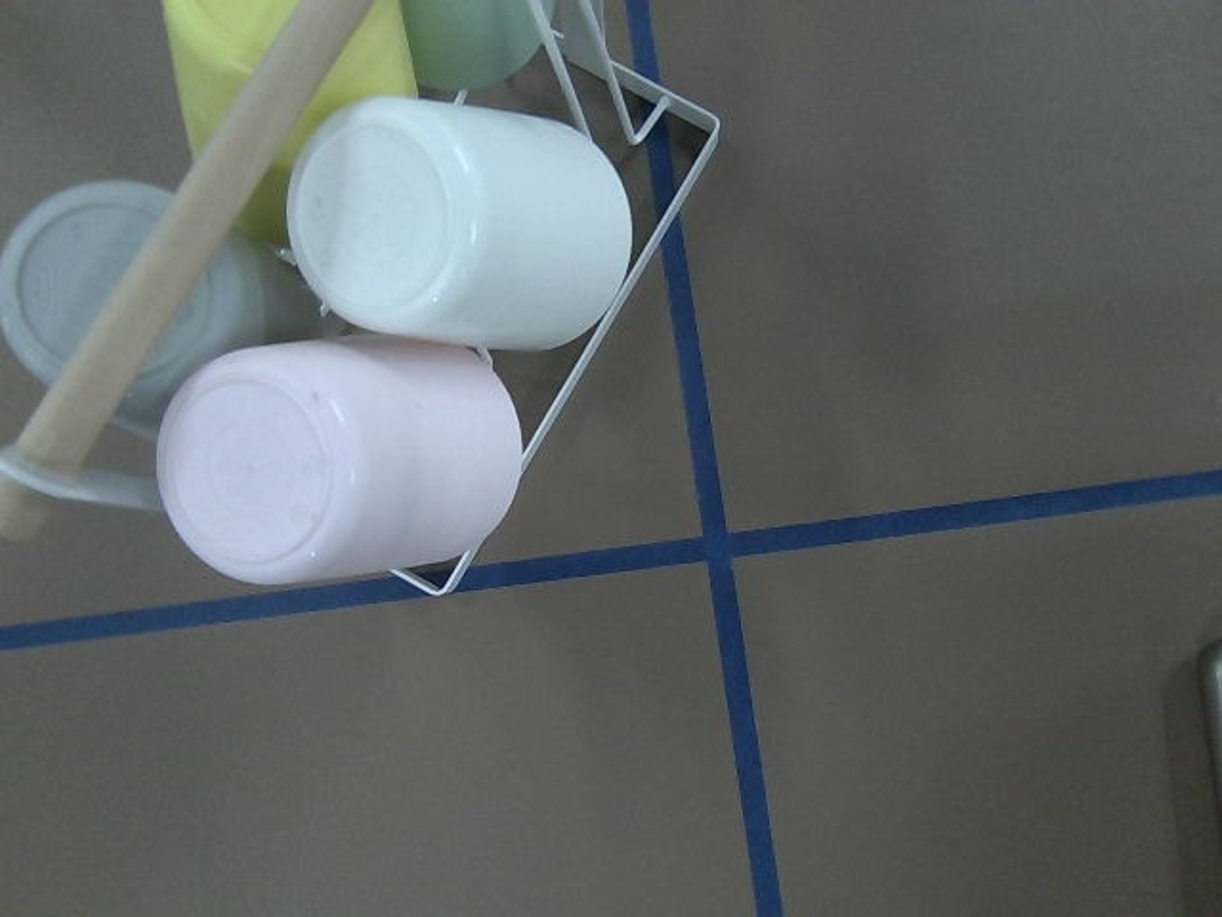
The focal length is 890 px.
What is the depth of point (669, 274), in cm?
37.0
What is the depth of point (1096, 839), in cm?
33.9
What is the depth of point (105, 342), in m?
0.201
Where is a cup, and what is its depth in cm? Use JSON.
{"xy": [461, 224], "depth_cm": 21.2}
